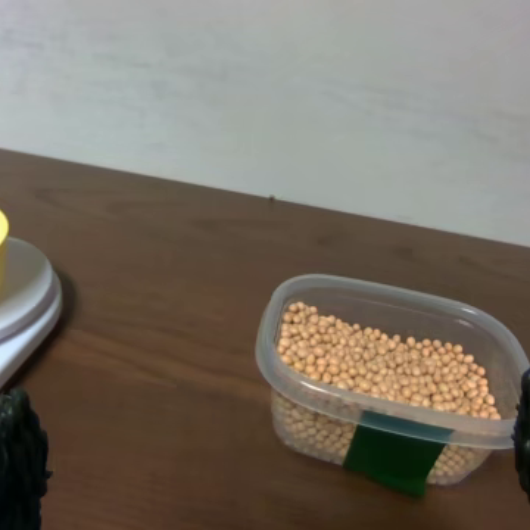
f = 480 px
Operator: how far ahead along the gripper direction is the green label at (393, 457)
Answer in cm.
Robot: 12.3 centimeters
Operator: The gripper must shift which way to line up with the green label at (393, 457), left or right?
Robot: right
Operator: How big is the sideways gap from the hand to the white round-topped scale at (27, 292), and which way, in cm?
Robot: left by 16.8 centimeters
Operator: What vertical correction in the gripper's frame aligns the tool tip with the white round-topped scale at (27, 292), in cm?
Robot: down by 8.5 centimeters
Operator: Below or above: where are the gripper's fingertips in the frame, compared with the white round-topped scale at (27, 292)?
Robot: below
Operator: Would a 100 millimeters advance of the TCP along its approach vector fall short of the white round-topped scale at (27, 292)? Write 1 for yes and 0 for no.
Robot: 1
